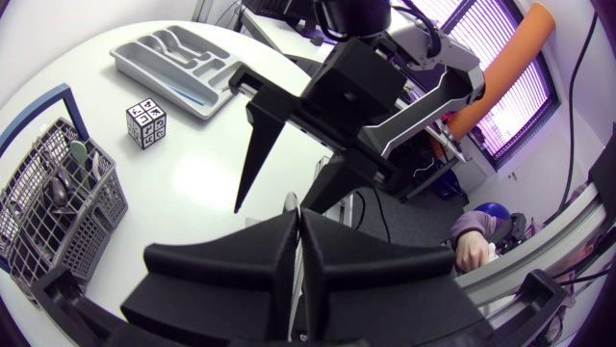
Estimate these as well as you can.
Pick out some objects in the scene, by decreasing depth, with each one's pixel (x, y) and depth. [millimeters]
- gray cutlery tray: [175, 63], 501 mm
- black and white cube: [146, 121], 308 mm

